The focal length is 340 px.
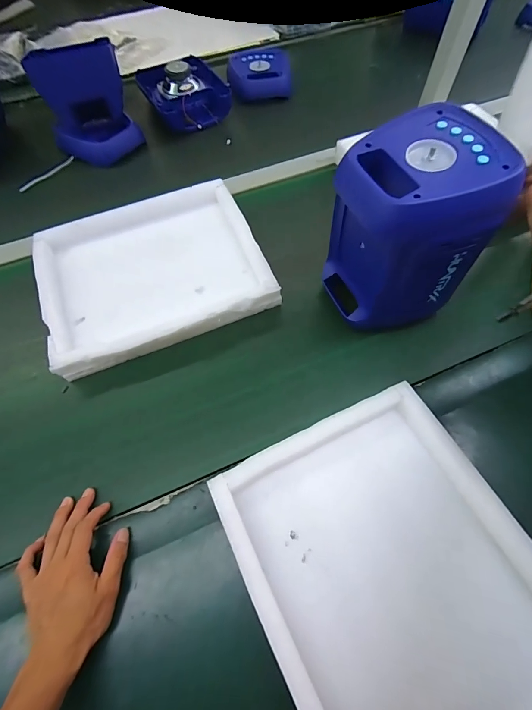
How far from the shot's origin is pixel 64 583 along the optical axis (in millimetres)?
349

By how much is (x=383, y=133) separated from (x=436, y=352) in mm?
305

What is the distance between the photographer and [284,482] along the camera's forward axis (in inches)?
16.08

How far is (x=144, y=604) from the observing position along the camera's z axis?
38.0 cm

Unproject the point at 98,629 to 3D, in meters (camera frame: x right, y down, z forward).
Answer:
(-0.170, 0.279, 0.345)

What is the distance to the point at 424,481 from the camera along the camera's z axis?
41.9 centimetres

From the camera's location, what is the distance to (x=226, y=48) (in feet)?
3.298

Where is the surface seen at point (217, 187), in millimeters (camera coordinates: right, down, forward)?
(-93, -318, 649)

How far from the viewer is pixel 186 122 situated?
817 millimetres

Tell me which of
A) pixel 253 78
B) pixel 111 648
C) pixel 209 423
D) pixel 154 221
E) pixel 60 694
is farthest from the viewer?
pixel 253 78

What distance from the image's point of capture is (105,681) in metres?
0.339

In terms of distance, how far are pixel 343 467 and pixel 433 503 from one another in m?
0.113

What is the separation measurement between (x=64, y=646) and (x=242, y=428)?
29.0 cm

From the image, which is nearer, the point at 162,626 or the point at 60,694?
the point at 60,694

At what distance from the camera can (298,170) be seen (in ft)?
2.415

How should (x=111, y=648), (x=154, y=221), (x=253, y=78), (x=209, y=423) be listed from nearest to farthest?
(x=111, y=648) → (x=209, y=423) → (x=154, y=221) → (x=253, y=78)

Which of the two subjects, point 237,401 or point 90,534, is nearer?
point 90,534

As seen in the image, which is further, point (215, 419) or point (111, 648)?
point (215, 419)

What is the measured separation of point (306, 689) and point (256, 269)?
51.6 cm

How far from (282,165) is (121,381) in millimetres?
559

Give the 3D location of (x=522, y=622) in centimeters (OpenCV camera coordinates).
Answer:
(26.5, 27.6, 35.2)

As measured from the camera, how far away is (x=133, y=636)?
35.9cm

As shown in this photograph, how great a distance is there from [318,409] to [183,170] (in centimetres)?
75.2
